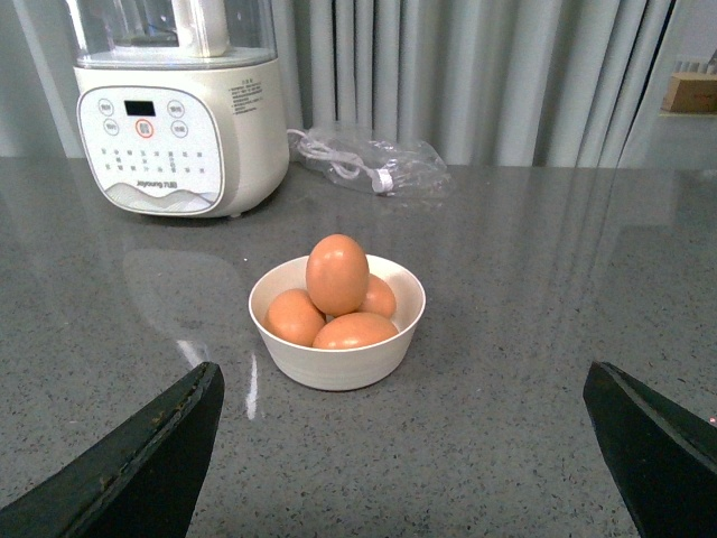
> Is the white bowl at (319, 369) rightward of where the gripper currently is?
Nope
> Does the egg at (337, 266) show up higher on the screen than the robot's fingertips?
Yep
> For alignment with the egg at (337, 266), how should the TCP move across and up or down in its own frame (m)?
left 0.022 / down 0.067
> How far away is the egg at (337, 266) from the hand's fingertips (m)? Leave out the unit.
0.185
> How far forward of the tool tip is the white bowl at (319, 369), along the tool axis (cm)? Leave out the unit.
12.9
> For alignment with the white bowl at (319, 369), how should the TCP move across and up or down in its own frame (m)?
left 0.032 / down 0.115
